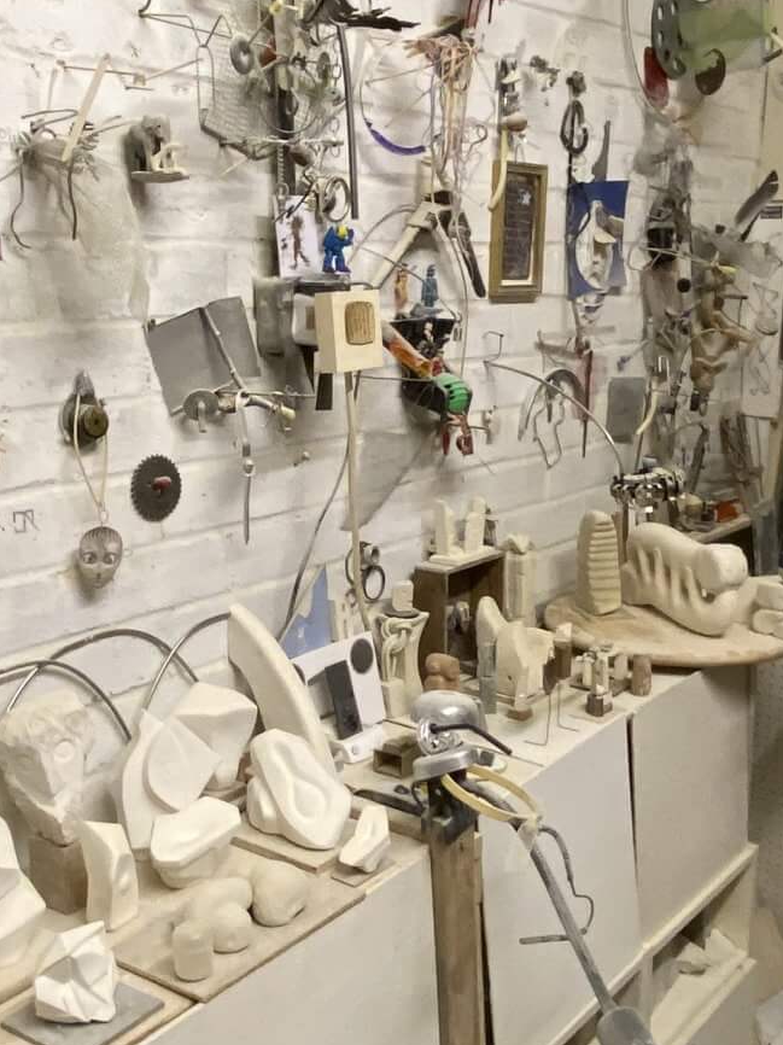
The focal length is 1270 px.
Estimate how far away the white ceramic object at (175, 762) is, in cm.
118.4
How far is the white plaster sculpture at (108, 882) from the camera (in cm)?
107.4
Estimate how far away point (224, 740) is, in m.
1.22
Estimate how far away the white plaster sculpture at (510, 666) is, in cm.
159.4
